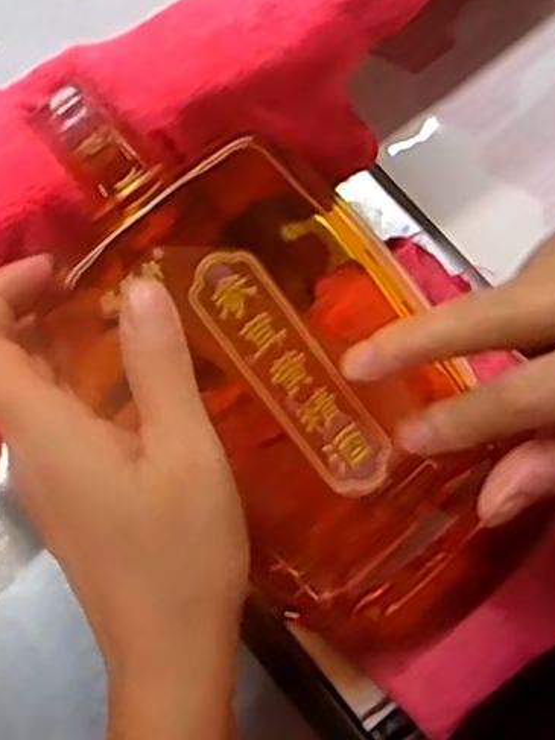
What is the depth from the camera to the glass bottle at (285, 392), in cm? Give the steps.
Edge pixels: (33, 111), (523, 558)
Physical size across the line of sight ≈ 23.0 cm
Size in the image = √((523 - 33)² + (558 - 111)²) = 663 px
Focal length ≈ 910 px
Depth = focal length · physical size / size in the image = 910 · 23.0 / 663 = 31.6 cm
